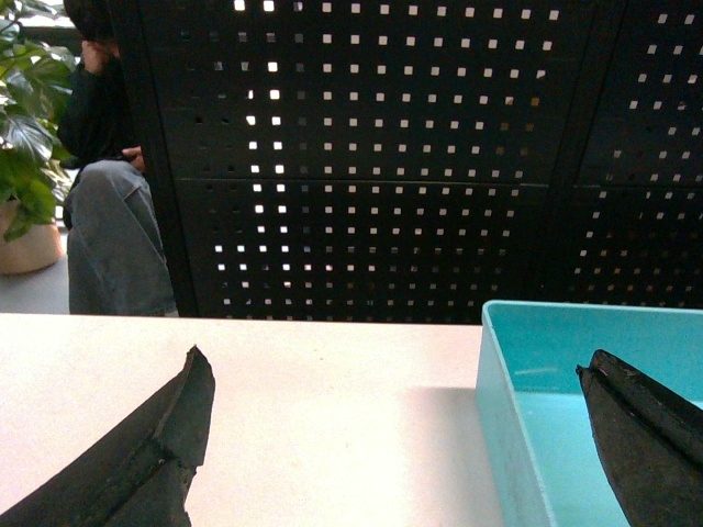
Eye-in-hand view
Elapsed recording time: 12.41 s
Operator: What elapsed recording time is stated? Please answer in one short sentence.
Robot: The stated elapsed recording time is 12.41 s.
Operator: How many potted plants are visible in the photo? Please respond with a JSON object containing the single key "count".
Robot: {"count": 1}
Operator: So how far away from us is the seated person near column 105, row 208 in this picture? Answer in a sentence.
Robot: The depth is 105.3 centimeters.
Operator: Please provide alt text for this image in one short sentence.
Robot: A robot gripper is positioned over a pale table with an open bin, in front of a black perforated panel.
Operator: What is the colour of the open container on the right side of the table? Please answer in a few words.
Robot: Teal, or light turquoise
